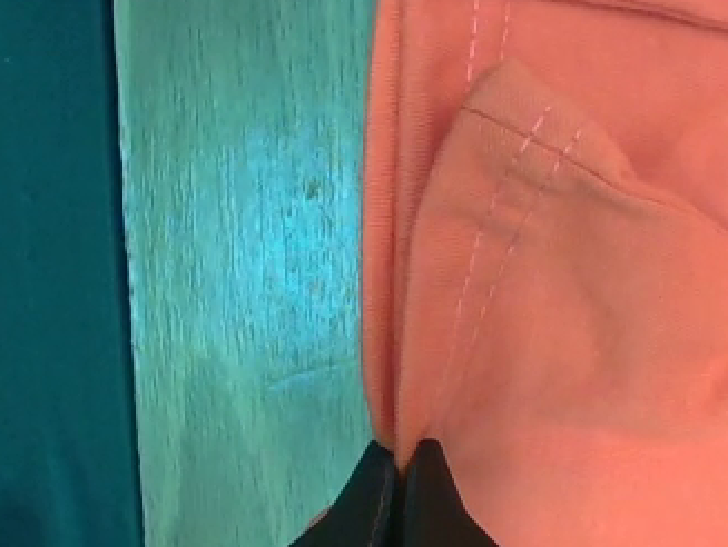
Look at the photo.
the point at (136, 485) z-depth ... 20 cm
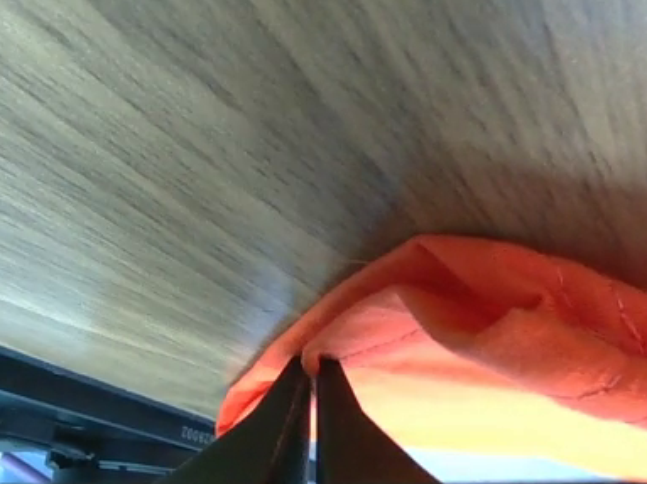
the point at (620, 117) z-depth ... 6 cm
